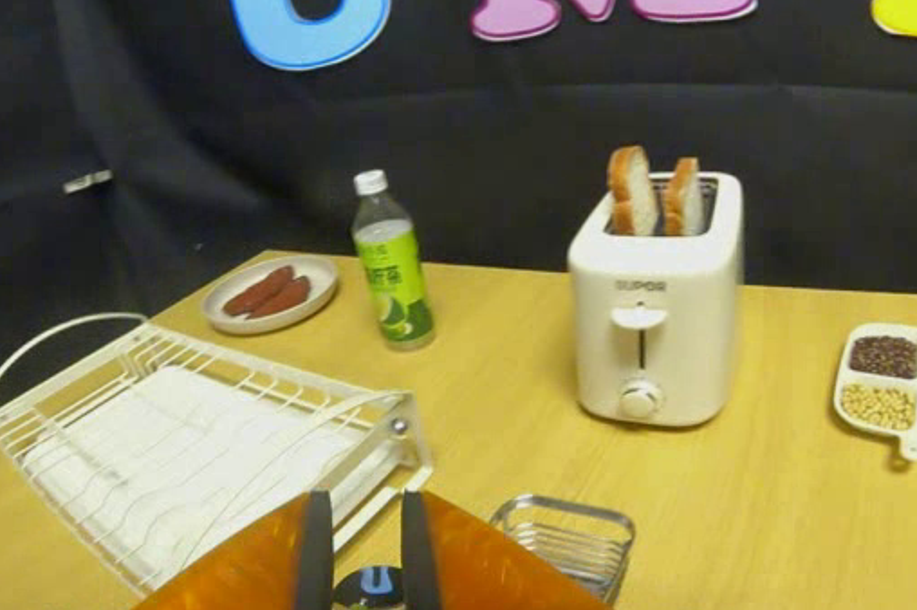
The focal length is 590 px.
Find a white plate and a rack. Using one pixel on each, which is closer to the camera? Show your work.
White plate: at (314, 266), depth ~ 87.6 cm
Rack: at (179, 434), depth ~ 53.4 cm
Compare the depths: 53.4 < 87.6
Closer to the camera: rack
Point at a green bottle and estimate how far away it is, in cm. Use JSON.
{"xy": [379, 230], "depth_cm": 57.0}
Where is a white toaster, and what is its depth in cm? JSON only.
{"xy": [652, 284], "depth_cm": 35.6}
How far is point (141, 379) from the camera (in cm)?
66.1
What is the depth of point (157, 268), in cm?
122.8
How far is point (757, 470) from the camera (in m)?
0.33
